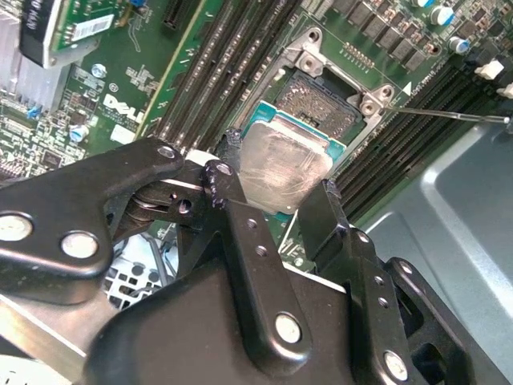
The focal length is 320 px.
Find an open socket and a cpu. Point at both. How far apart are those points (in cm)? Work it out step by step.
Open socket: pixel (321, 99), depth ≈ 19.0 cm
Cpu: pixel (280, 160), depth ≈ 14.2 cm
Offset across the image ≈ 5.0 cm
Depth offset = 19.0 - 14.2 = 4.8 cm
Total distance = √(offset across the image² + depth offset²) = √(5.0² + 4.8²) = 6.9 cm
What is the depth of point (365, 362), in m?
0.065
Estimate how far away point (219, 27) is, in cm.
16.9
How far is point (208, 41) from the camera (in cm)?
17.2
